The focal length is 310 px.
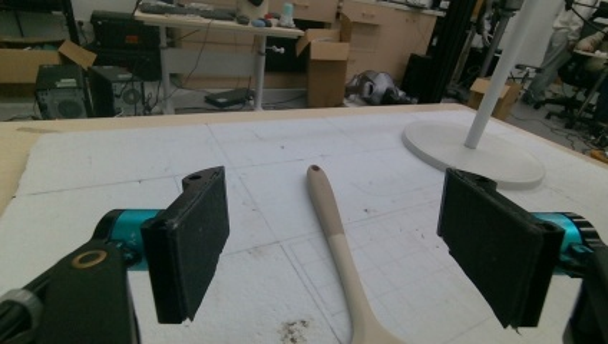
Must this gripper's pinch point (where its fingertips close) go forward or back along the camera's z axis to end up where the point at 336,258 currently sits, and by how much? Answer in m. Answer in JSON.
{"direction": "forward", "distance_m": 0.141}

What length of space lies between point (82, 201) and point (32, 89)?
236.8cm

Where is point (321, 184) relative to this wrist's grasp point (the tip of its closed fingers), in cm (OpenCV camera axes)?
(0.9, 0.5, 21.6)

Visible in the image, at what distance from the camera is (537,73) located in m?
3.580

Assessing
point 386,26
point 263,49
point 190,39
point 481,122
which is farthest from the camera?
point 386,26

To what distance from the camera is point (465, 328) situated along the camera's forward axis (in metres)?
0.219

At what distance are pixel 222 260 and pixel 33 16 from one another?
3280 millimetres

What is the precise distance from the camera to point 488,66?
3.465m

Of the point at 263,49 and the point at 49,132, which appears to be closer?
the point at 49,132

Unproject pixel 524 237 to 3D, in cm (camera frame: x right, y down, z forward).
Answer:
(4.8, 1.4, 6.7)

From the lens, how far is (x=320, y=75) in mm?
2462

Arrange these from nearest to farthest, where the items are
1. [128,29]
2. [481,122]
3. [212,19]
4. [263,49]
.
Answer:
[481,122], [212,19], [263,49], [128,29]

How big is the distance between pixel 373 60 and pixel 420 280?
3377 millimetres

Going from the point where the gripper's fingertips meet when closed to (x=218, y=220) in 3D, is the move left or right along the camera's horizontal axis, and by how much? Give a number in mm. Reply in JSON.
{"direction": "left", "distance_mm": 35}

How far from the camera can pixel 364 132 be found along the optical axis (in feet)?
1.698

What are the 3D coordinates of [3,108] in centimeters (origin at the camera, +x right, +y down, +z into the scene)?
(-182.3, -38.7, 187.6)

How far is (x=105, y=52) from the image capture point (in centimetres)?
247.1

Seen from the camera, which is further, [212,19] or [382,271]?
[212,19]

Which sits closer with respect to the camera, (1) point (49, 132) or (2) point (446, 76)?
(1) point (49, 132)

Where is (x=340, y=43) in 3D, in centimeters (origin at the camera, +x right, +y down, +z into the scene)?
(27.2, -96.3, 233.1)

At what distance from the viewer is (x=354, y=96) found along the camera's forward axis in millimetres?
2863

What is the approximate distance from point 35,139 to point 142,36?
105.82 inches

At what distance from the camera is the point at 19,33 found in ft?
8.061

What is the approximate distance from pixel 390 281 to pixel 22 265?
26.8cm

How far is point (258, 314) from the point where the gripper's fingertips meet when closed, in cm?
13.5

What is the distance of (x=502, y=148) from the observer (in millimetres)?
505

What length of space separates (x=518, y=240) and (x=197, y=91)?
9.256 feet
